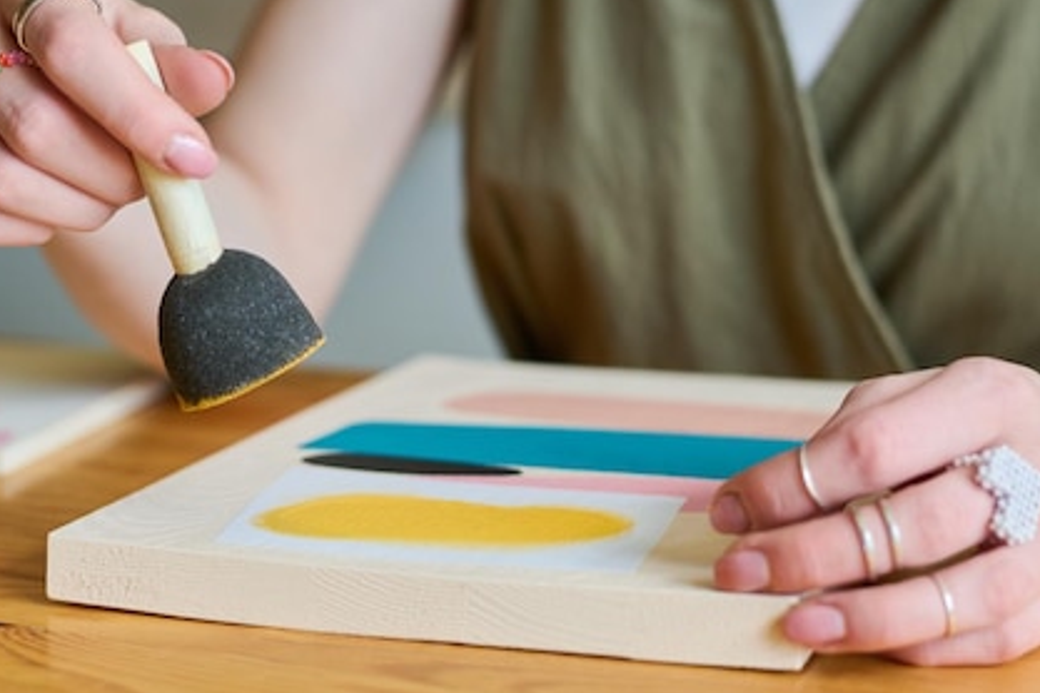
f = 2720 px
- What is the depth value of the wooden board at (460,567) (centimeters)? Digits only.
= 70.2
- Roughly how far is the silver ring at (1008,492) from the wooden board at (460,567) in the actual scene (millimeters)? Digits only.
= 141
